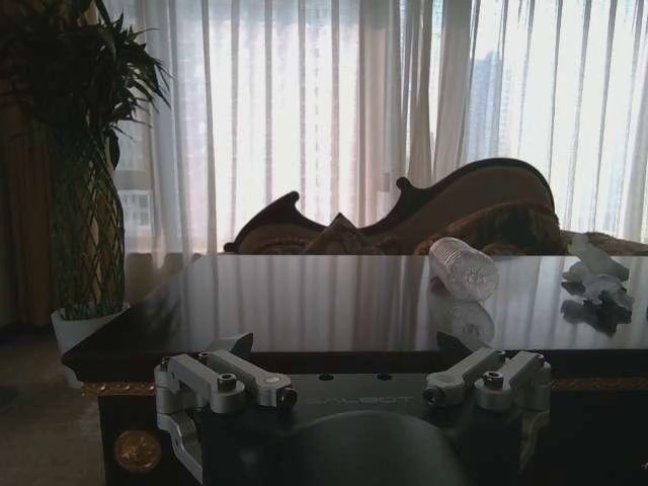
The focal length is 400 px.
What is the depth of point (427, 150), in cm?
253.9
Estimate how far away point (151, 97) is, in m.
2.013
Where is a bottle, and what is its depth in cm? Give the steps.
Location: (467, 270)
Endpoints: (449, 291), (474, 249)
Apparent size = √((474 - 449)² + (291 - 249)²) = 49 px
True size ≈ 5.8 cm
Depth = focal length · true size / apparent size = 400 · 5.8 / 49 = 47.3 cm
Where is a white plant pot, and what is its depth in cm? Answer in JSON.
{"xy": [71, 333], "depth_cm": 171.2}
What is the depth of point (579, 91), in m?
2.562
